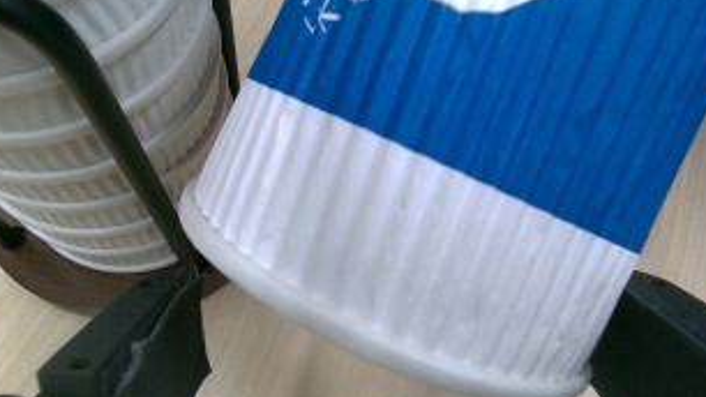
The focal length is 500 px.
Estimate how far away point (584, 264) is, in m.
0.070
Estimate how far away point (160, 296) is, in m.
0.080
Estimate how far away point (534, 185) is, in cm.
6.5
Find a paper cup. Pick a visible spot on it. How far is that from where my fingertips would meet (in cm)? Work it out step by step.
Where the fingertips would meet: at (386, 294), depth ≈ 11.4 cm
Paper cup: at (427, 195), depth ≈ 6.4 cm
Ahead = object depth - fingertip depth = 6.4 - 11.4 = -5.0 cm
Right of the fingertips ≈ 0.1 cm
Down from the fingertips ≈ -1.6 cm
Total distance = sqrt(ahead^2 + right^2 + down^2) = sqrt((-5.0)^2 + 0.1^2 + (-1.6)^2) = 5.3 cm
